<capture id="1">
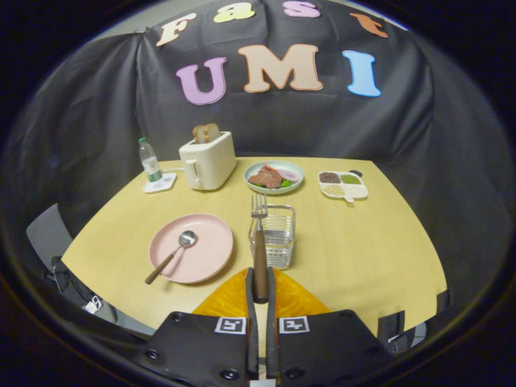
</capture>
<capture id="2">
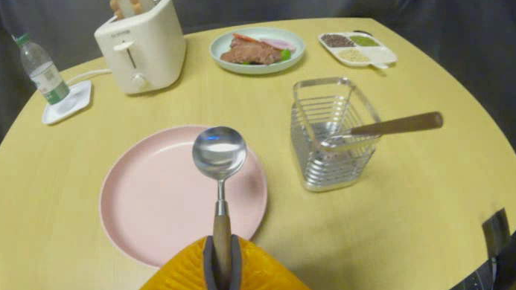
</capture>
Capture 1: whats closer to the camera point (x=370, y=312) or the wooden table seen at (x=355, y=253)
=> Point (x=370, y=312).
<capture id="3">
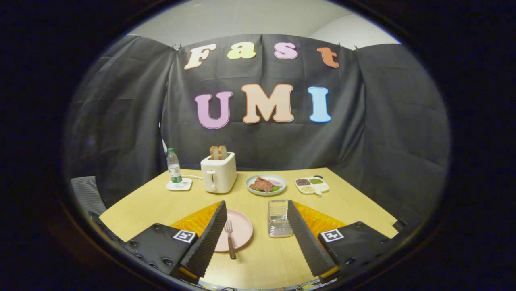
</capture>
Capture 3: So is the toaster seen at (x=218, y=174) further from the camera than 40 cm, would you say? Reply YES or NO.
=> YES.
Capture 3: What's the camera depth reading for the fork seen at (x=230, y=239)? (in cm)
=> 28.1 cm.
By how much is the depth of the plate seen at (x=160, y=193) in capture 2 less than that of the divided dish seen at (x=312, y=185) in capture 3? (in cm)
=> 30.9 cm.
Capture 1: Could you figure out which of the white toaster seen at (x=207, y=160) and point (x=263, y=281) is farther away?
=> The white toaster seen at (x=207, y=160).
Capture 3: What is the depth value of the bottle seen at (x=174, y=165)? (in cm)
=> 53.3 cm.
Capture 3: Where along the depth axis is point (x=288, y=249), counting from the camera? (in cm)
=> 25.4 cm.
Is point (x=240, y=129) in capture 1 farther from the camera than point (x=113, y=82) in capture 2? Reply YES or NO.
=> YES.
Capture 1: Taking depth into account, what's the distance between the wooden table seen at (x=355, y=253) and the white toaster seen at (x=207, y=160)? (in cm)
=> 47.9 cm.
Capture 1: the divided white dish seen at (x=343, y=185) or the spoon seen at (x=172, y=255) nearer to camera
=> The spoon.
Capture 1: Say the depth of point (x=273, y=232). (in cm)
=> 36.7 cm.
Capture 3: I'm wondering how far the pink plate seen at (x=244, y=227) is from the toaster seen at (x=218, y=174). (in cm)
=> 26.9 cm.
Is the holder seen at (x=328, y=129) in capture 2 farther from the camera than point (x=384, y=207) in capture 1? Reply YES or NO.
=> NO.
